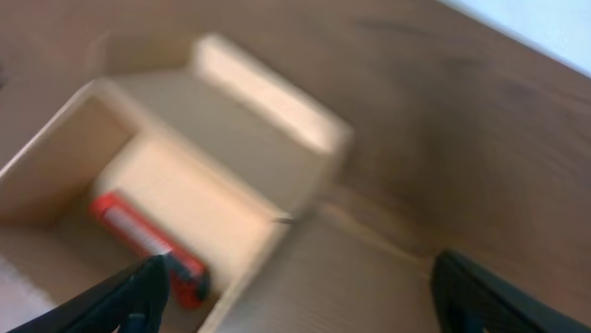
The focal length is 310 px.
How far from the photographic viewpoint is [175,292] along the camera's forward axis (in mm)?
290

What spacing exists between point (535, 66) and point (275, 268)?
0.416 m

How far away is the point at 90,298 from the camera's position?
0.216 ft

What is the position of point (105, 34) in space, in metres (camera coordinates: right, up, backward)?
(-0.219, 0.152, -0.349)

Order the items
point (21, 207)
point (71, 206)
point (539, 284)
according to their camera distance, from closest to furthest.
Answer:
point (21, 207) < point (71, 206) < point (539, 284)

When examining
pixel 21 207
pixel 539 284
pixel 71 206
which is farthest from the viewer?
pixel 539 284

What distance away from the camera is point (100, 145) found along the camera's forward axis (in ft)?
0.928

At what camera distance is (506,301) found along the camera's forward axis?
0.064 meters

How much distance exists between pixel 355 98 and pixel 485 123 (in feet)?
0.538

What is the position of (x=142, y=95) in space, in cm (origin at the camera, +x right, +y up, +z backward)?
(-12.3, 5.7, -24.5)

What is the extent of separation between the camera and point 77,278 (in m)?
0.240

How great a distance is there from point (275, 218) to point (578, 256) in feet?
1.185

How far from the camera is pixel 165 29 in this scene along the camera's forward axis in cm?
35.9

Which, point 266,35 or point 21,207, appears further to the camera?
point 266,35

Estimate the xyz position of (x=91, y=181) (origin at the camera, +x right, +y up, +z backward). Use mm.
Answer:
(-206, -15, -307)

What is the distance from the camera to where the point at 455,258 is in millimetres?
85

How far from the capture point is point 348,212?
336 mm

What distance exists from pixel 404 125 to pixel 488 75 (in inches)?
5.37

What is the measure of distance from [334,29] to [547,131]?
0.962 ft

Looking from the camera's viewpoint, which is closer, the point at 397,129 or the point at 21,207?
the point at 21,207

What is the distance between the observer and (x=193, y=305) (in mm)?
290

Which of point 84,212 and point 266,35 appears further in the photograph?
point 266,35
